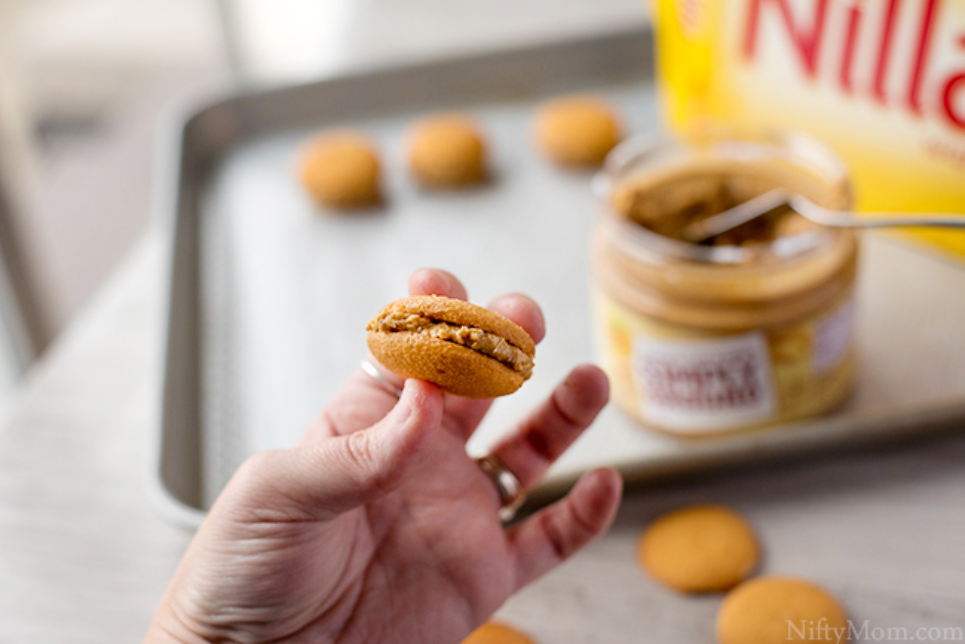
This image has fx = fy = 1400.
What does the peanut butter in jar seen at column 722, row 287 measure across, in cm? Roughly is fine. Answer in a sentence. To grasp the peanut butter in jar seen at column 722, row 287, the gripper must open about 8cm.
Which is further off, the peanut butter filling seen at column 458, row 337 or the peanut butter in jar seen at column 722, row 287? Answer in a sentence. Given the peanut butter filling seen at column 458, row 337 and the peanut butter in jar seen at column 722, row 287, the farther one from the lens is the peanut butter in jar.
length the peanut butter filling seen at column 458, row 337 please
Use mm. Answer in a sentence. From one end to the other, the peanut butter filling seen at column 458, row 337 is roughly 39mm.
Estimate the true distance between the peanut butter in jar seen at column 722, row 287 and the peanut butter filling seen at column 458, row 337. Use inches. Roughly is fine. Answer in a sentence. In the real scene, the peanut butter in jar seen at column 722, row 287 and the peanut butter filling seen at column 458, row 337 are separated by 5in, point to point.
